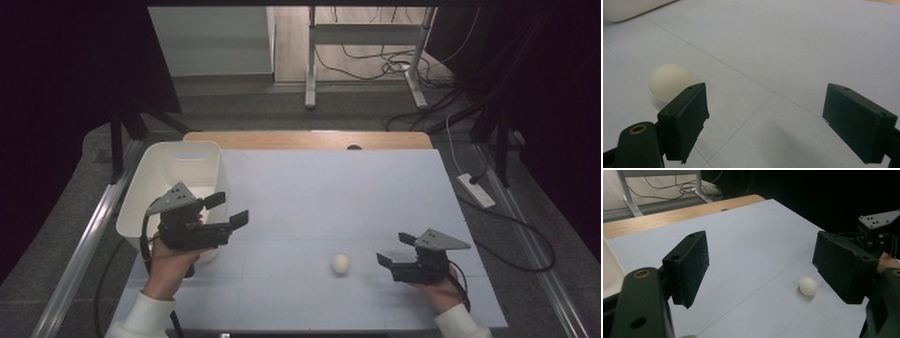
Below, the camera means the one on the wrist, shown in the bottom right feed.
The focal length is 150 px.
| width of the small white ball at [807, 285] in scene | 4.0 cm |
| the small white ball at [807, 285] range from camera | 32.4 cm |
